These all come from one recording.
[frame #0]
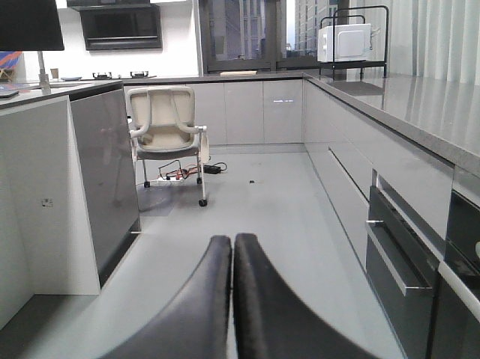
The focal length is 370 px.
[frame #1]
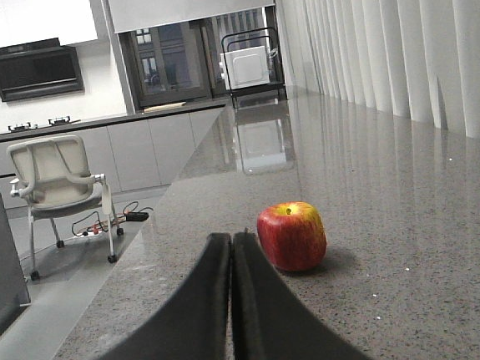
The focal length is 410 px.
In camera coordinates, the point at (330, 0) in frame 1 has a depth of 6 feet.
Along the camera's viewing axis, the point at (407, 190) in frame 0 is 3 feet out.
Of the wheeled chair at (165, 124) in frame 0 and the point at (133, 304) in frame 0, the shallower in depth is the point at (133, 304) in frame 0.
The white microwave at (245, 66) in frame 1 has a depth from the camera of 9 feet.
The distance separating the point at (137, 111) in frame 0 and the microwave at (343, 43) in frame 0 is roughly 5 feet.
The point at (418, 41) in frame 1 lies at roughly 4 feet from the camera.
